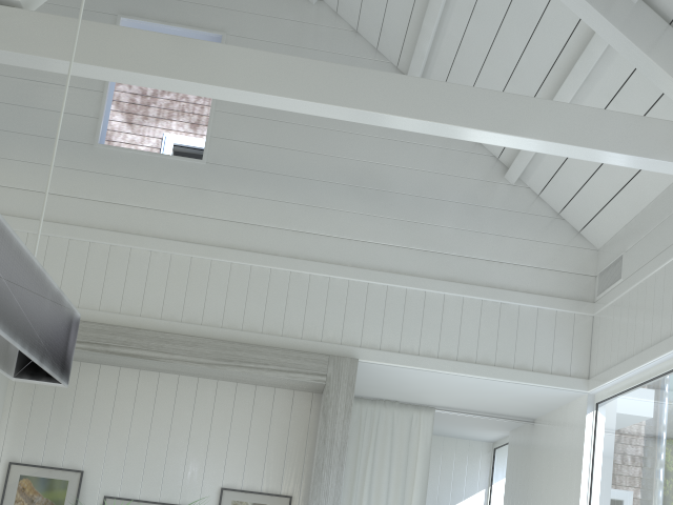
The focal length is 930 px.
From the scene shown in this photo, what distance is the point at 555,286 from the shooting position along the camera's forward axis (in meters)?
6.60

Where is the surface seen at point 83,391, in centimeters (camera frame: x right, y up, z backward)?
(-175, -97, -647)

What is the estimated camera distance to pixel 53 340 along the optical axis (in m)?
3.18

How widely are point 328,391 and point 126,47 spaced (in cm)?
271

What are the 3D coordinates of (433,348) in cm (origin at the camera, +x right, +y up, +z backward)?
(68, -66, -640)

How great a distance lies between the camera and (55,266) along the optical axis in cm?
638

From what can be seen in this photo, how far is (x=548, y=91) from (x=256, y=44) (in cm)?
226

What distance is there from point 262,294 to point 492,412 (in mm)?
2401

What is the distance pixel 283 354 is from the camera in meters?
6.22

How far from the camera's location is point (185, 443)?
252 inches

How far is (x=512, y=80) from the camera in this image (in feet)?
19.7

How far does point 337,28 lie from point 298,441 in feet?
9.87

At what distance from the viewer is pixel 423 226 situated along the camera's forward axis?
6657mm

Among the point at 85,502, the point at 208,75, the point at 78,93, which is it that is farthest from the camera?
the point at 78,93

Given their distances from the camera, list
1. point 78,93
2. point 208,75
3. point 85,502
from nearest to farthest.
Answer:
point 208,75 < point 85,502 < point 78,93

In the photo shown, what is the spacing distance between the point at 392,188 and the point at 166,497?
8.79 ft

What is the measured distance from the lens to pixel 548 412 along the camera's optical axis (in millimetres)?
7277

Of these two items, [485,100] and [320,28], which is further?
[320,28]

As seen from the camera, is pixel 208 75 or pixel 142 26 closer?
pixel 208 75

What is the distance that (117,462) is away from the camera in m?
6.34

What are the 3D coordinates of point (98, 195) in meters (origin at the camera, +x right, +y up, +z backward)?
(-1.62, 0.37, -6.55)

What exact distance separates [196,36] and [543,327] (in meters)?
3.27

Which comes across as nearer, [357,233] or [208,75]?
[208,75]
